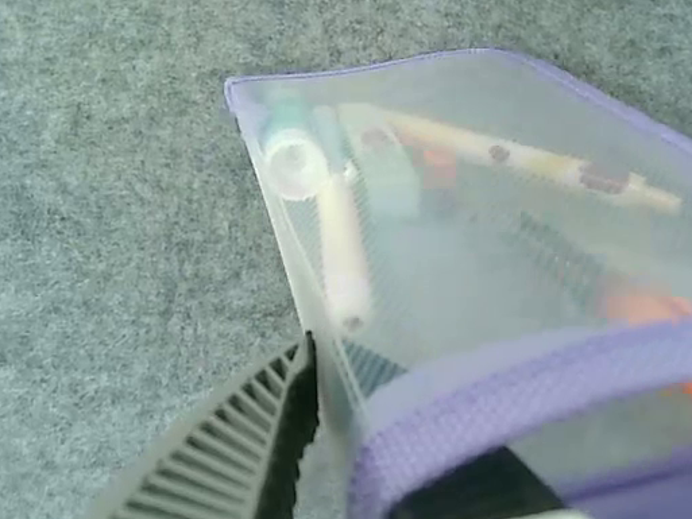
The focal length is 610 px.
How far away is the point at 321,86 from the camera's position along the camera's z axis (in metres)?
0.262

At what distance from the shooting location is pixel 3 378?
0.256 m

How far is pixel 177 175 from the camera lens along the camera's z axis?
26.3 centimetres

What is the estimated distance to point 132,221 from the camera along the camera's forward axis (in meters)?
0.261

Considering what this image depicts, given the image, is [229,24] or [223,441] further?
[229,24]

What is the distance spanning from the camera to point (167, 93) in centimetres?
26.5

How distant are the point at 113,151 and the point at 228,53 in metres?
0.065

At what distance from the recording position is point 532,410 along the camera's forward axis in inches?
3.35

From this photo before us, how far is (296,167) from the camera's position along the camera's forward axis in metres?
0.221

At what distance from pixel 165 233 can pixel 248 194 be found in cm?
3.9

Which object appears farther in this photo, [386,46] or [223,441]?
[386,46]

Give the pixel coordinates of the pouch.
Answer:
(478, 240)

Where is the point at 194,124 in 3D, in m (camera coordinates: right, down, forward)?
(-0.065, -0.058, 0.264)

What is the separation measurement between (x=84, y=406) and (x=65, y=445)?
0.056 ft

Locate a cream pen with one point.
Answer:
(340,247)

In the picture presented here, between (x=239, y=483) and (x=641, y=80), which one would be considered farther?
(x=641, y=80)

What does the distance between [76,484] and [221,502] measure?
0.201 meters

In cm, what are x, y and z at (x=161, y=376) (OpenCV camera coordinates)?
(-7.7, 4.9, 25.9)

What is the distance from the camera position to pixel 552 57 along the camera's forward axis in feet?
0.894
